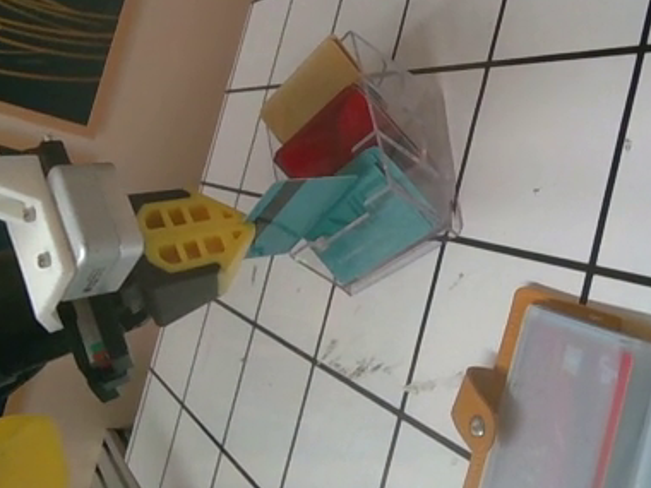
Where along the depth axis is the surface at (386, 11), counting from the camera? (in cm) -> Roughly 47.4 cm
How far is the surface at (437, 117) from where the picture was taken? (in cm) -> Roughly 39.3 cm
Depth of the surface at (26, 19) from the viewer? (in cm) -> Roughly 69.1 cm
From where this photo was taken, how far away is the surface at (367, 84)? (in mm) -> Roughly 368 mm
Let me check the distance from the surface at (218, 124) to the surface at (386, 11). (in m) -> Roughly 0.288 m
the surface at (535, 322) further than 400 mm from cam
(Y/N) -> N
